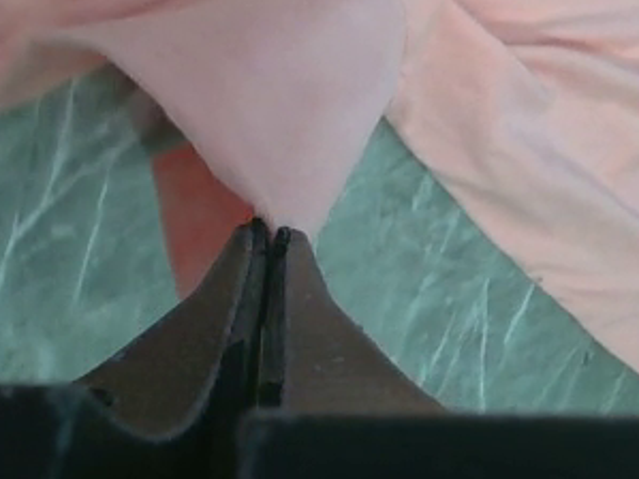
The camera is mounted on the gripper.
Looking through the camera, the spot at <507, 65> is about 38.7 cm away.
Between the spot at <246, 319> and the spot at <5, 35>, the one lying at greater depth is the spot at <5, 35>.
In camera coordinates, the spot at <456, 210> has a depth of 41.6 cm.
The depth of the spot at <73, 167> is 29.8 cm.
The camera sees the spot at <400, 221> at a depth of 39.7 cm.
The range from the camera to the spot at <355, 385> is 8.2 cm.
A straight line from the spot at <507, 65> to the spot at <456, 210> would be 7.6 cm long.
